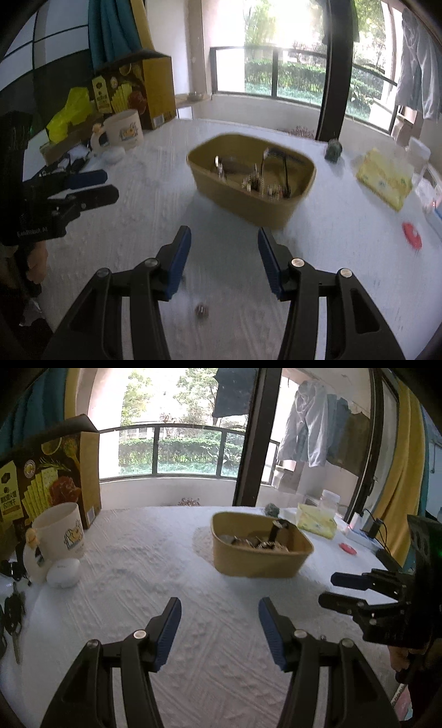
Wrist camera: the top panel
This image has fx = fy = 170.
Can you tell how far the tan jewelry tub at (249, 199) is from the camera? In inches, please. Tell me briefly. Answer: In this image, the depth of the tan jewelry tub at (249, 199) is roughly 6.9 in.
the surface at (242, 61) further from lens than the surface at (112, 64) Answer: Yes.
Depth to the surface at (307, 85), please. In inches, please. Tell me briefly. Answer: From where the picture was taken, the surface at (307, 85) is about 58.0 in away.
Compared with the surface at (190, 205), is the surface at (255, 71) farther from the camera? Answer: Yes.
